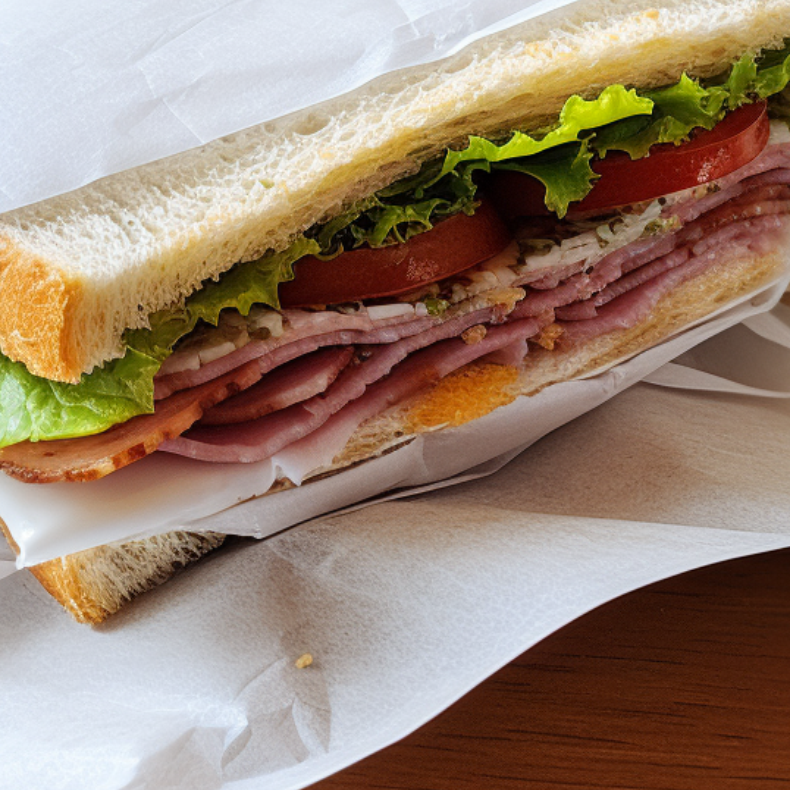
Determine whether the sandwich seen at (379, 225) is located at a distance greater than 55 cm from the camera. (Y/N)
N
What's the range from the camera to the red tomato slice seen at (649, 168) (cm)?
26.4
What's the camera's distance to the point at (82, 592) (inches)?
9.5
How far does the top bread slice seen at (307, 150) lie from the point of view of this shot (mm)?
252
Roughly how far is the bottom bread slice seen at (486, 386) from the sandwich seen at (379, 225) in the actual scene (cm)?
2.3
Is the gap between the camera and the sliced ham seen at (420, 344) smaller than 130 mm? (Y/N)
N
